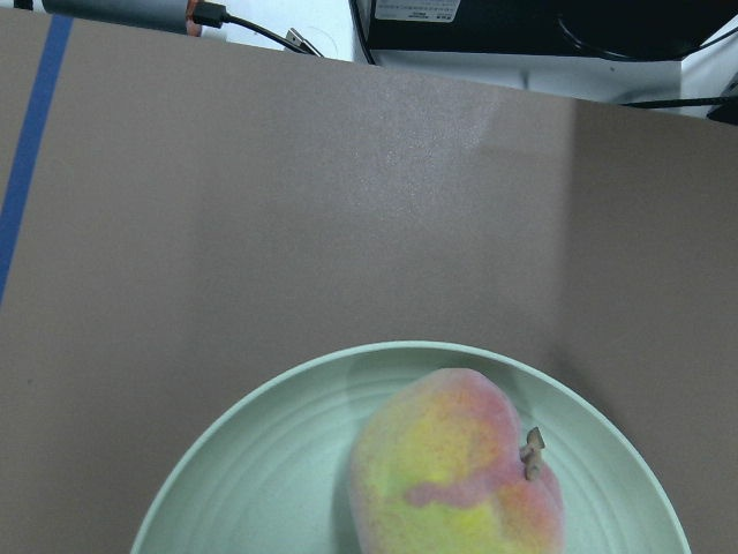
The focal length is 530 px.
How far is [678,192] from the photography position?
0.864 ft

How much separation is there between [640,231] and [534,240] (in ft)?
0.175

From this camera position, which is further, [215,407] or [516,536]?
[215,407]

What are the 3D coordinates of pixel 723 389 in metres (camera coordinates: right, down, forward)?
(0.168, 0.054, 0.252)

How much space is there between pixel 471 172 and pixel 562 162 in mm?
46

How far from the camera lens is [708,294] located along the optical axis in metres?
0.257

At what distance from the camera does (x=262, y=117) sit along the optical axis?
0.256 metres

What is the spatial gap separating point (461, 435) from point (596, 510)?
0.340 feet

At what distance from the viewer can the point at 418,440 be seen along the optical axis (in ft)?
0.568

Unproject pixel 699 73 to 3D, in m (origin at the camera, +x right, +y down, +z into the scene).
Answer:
(0.233, -0.143, 0.374)

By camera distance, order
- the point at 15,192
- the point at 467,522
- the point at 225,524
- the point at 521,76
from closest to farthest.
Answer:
the point at 467,522 → the point at 225,524 → the point at 15,192 → the point at 521,76

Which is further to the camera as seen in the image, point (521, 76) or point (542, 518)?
point (521, 76)

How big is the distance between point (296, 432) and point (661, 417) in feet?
0.554

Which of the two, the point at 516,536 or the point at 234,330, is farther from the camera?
the point at 234,330

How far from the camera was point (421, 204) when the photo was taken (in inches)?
10.04

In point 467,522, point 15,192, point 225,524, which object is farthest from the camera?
point 15,192

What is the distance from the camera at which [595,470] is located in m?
0.228

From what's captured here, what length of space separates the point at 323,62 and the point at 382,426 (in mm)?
176

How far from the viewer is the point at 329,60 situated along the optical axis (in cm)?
26.2

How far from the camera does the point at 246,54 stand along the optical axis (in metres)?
0.259

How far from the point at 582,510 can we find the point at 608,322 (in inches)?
3.36

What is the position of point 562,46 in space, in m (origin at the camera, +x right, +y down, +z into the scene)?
(0.131, -0.155, 0.361)

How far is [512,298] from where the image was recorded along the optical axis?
0.252 metres
